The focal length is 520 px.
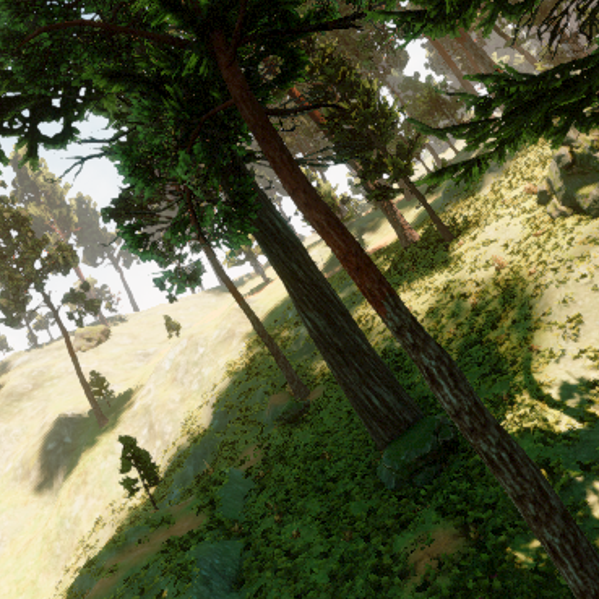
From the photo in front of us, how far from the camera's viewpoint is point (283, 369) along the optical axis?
2907 centimetres

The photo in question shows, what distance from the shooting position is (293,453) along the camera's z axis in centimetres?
2383

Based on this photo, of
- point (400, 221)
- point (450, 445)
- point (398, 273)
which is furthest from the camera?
point (400, 221)

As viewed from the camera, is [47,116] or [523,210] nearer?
[47,116]

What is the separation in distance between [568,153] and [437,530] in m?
15.4

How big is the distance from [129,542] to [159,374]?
77.0 ft

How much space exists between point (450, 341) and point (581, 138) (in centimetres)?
972

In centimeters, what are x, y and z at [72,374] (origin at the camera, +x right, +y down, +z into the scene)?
(-2706, 860, 6049)

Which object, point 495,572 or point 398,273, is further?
point 398,273

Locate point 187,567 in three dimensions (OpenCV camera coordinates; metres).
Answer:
(-3.88, 8.74, 18.50)

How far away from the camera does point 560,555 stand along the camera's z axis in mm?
10638

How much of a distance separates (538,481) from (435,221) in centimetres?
2180

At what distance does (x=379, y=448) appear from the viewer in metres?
19.9

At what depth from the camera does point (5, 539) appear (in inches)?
1541

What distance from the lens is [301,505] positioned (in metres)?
20.1

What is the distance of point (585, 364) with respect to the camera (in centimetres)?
1792

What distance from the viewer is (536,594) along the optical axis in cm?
1275

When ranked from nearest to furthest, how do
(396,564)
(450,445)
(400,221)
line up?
(396,564)
(450,445)
(400,221)

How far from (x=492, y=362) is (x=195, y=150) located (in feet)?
46.7

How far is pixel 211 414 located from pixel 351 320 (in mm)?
17627

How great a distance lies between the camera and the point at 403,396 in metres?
19.3

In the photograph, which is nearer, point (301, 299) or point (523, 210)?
point (301, 299)

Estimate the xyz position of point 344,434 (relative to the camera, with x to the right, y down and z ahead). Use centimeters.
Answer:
(172, 543, 2330)
